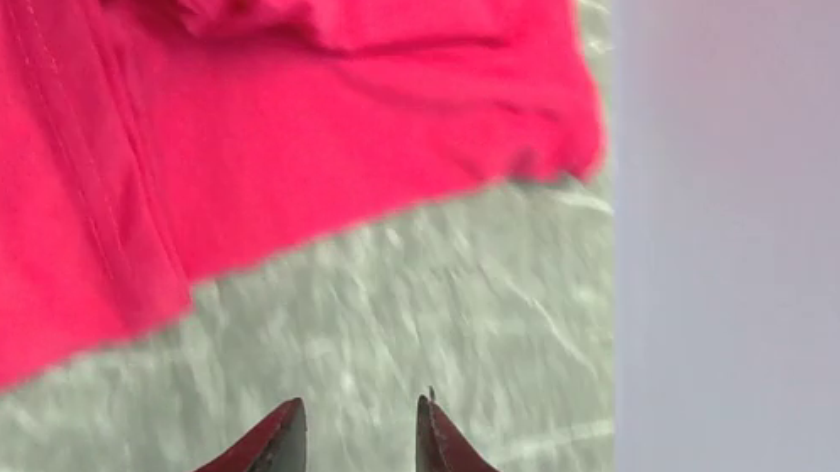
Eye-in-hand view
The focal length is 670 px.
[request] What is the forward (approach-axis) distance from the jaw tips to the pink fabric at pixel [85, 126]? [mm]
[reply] 95 mm
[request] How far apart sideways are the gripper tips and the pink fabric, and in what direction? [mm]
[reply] 86 mm to the left
